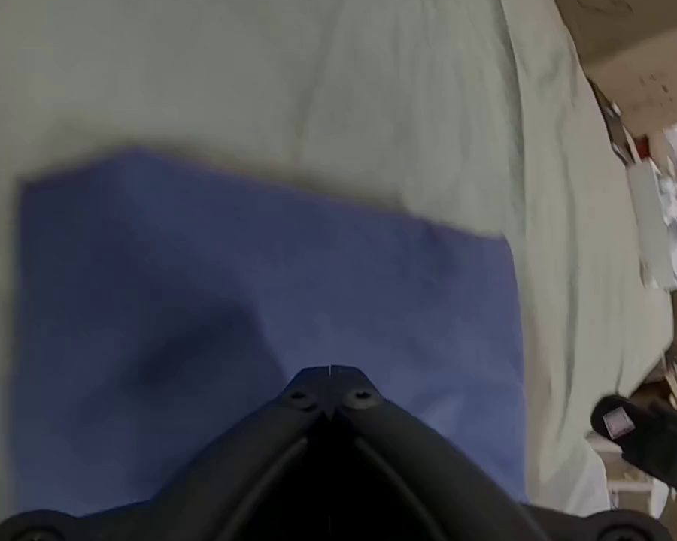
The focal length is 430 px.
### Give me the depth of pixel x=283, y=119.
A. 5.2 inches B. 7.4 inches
B.

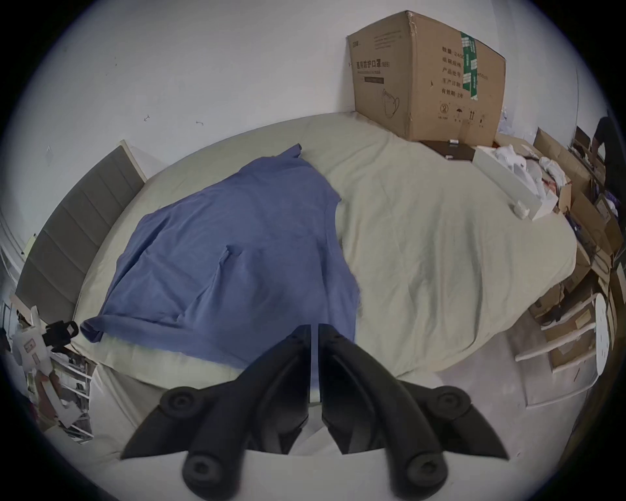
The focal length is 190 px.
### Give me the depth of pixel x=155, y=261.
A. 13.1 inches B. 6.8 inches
A.

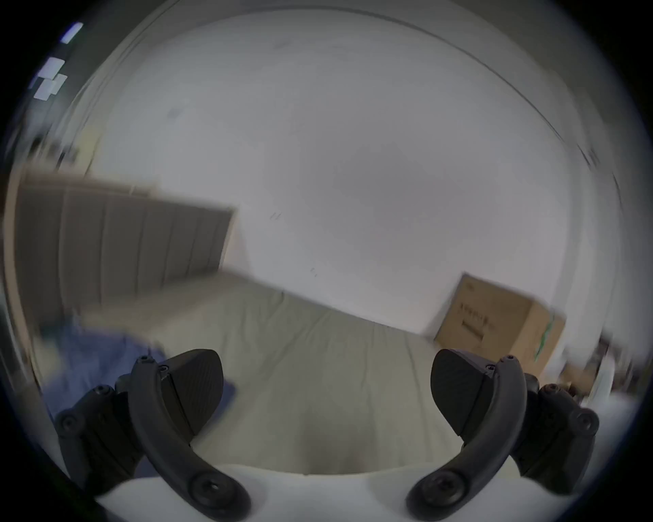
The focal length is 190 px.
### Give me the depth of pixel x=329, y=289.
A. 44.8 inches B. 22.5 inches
A.

